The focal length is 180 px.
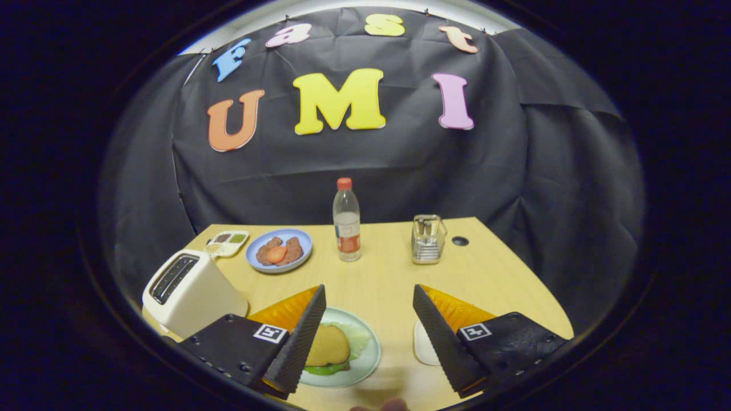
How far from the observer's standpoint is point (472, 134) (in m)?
0.661

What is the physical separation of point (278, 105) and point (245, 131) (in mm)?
192

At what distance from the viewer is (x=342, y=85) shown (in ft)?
1.866

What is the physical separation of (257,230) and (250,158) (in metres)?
0.358

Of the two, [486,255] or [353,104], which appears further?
[353,104]

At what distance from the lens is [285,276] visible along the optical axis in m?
0.394

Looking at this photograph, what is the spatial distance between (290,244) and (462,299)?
48.8cm

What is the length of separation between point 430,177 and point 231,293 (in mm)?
808

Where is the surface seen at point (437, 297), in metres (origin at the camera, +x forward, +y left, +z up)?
(0.114, -0.049, -0.076)

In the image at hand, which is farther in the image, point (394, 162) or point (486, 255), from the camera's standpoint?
point (394, 162)

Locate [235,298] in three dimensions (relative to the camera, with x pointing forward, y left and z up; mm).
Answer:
(246, 274, -210)

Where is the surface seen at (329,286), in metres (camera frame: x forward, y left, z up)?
(0.370, 0.093, -0.202)

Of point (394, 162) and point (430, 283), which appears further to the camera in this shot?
point (394, 162)

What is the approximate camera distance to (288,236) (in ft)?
1.792

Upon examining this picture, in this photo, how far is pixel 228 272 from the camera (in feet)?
1.243

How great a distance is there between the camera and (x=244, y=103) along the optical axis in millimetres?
529

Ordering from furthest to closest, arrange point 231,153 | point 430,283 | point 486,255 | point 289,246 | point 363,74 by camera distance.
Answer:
point 231,153, point 363,74, point 289,246, point 486,255, point 430,283

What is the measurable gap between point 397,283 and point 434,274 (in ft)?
0.301

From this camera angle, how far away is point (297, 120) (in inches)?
24.23

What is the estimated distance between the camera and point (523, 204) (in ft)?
2.296

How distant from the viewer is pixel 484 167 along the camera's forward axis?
0.718m

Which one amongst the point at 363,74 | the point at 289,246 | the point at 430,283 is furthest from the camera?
the point at 363,74

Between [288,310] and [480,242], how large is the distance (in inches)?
21.79
